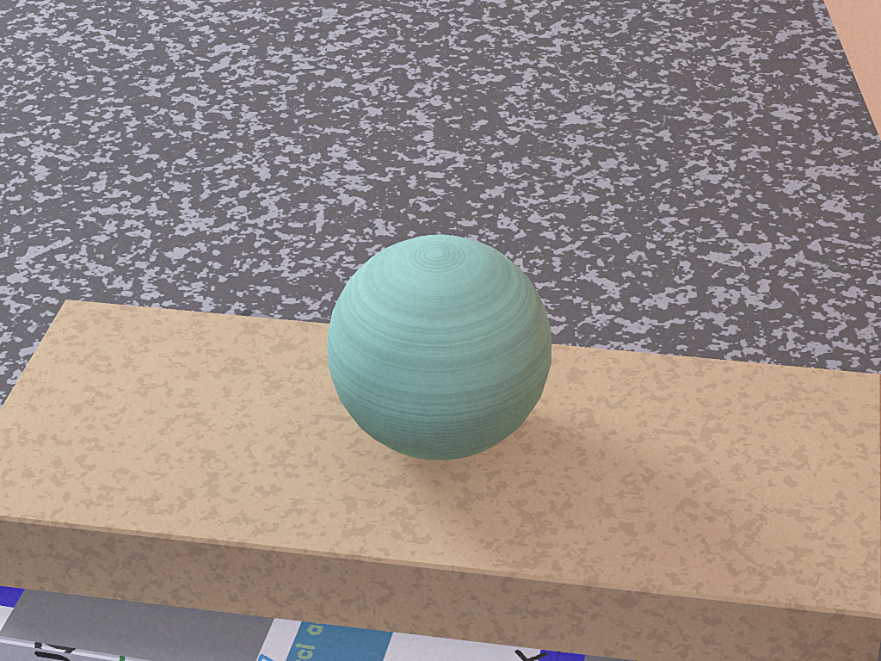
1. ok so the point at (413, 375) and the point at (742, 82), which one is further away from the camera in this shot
The point at (742, 82).
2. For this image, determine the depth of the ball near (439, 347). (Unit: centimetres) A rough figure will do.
43 centimeters.
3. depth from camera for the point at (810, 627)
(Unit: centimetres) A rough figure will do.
43 centimeters.
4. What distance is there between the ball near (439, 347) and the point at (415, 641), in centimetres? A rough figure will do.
7 centimeters.
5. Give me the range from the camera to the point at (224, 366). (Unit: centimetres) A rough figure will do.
50 centimeters.
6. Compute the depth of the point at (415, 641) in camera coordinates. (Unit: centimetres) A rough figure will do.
45 centimeters.
